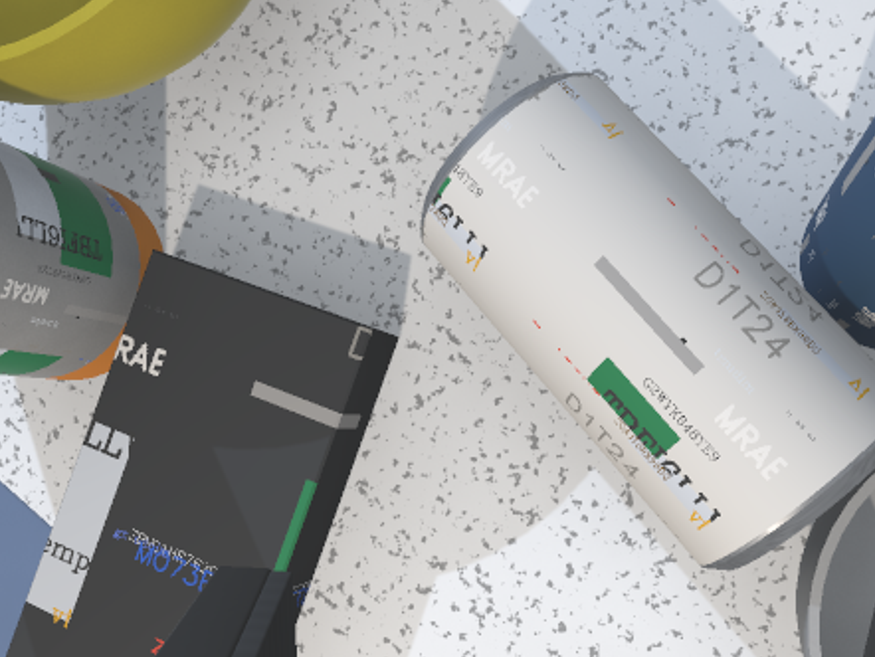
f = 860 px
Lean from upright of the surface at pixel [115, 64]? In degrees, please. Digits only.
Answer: 8
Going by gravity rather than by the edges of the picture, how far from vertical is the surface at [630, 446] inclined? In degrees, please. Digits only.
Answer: 38
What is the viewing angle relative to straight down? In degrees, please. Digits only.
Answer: 17
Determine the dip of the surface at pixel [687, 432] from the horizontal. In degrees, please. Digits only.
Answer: 24
